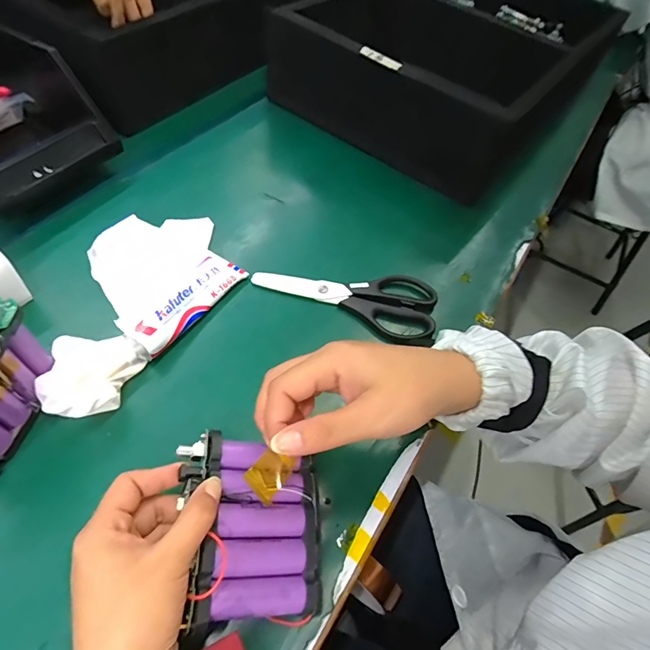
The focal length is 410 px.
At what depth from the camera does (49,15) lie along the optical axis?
468 millimetres

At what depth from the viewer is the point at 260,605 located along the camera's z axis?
0.830ft

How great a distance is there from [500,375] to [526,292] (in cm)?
142.9

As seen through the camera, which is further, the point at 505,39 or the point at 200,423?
the point at 505,39

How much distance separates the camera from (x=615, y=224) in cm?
118.8

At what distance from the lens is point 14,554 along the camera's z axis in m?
0.285

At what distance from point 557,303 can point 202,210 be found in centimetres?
141.4

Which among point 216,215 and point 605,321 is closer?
point 216,215

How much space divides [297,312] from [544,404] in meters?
0.233

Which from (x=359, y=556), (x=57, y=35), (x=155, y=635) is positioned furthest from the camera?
(x=57, y=35)

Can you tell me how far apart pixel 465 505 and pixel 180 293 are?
0.433 m

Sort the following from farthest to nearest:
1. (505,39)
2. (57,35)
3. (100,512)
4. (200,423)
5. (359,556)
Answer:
(505,39)
(57,35)
(200,423)
(359,556)
(100,512)

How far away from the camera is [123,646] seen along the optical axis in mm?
200

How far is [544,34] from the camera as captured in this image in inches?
25.65

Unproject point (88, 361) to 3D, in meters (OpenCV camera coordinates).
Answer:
(-0.195, 0.030, 0.342)

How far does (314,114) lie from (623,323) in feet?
5.073

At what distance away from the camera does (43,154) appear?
16.86 inches

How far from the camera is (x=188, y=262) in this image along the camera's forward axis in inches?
16.94

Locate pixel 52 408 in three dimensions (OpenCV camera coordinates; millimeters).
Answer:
(-215, 65, 326)

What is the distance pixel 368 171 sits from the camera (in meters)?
0.557

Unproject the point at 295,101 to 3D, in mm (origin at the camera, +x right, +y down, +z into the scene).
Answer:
(-44, -337, 623)

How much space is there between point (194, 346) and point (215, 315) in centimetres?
4.0

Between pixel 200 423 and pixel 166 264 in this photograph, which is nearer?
pixel 200 423
